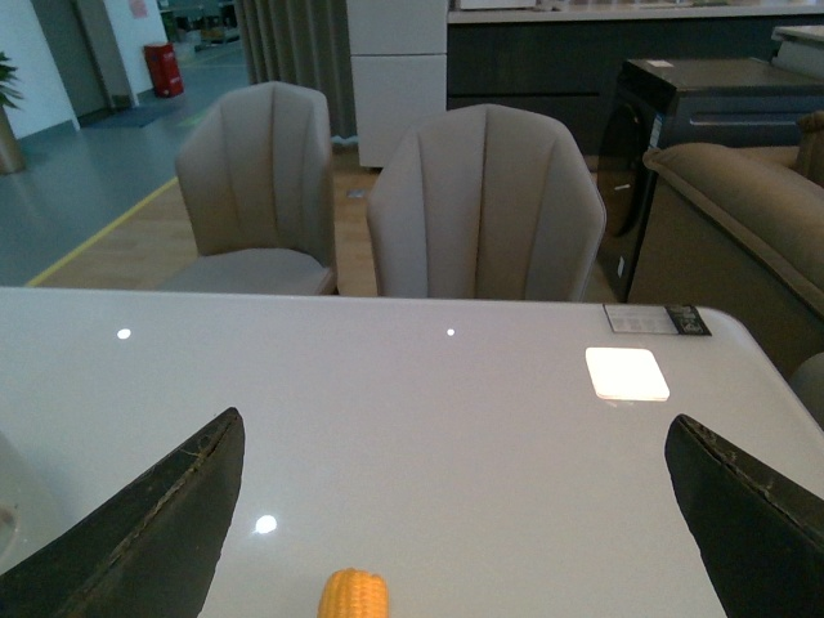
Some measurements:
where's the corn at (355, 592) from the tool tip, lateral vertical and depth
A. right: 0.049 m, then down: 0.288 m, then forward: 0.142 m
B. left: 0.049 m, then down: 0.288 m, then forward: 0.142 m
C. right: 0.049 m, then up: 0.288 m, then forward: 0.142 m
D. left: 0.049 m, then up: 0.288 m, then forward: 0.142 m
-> B
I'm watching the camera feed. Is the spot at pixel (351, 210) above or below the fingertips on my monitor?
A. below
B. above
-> B
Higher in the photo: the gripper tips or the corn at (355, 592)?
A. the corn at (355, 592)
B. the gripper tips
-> B
